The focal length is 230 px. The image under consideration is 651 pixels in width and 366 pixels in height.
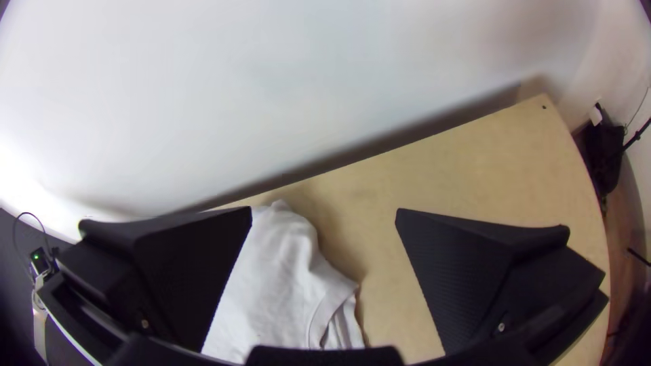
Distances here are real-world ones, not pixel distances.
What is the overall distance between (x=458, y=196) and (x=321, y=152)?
0.599ft

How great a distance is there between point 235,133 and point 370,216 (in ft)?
0.580

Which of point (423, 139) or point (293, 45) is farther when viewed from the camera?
point (423, 139)

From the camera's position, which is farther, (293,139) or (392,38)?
(293,139)

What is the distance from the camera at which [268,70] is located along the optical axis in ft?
0.615

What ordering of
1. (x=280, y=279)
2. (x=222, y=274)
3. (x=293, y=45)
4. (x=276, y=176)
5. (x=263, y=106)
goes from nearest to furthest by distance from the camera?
1. (x=222, y=274)
2. (x=293, y=45)
3. (x=263, y=106)
4. (x=280, y=279)
5. (x=276, y=176)

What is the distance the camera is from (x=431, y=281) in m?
0.073

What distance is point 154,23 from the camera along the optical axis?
0.386 feet

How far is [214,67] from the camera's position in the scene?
0.558 feet

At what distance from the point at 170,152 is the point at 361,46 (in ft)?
0.816

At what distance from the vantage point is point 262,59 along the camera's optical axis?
17.7cm

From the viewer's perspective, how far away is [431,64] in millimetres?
213

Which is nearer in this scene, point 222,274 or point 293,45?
point 222,274

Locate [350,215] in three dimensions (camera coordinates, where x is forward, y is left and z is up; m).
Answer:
(0.261, -0.031, -0.070)

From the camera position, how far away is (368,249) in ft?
0.777

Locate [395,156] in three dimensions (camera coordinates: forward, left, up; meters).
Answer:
(0.269, -0.084, -0.003)

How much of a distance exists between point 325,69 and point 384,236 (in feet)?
0.594

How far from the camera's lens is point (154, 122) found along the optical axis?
0.198 metres

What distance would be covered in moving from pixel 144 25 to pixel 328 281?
30.4cm

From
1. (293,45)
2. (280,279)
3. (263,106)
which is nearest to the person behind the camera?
(293,45)

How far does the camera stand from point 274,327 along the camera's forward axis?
231 mm

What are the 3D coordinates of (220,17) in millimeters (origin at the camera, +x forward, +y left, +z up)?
(135, 75, 100)

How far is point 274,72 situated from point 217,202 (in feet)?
0.966
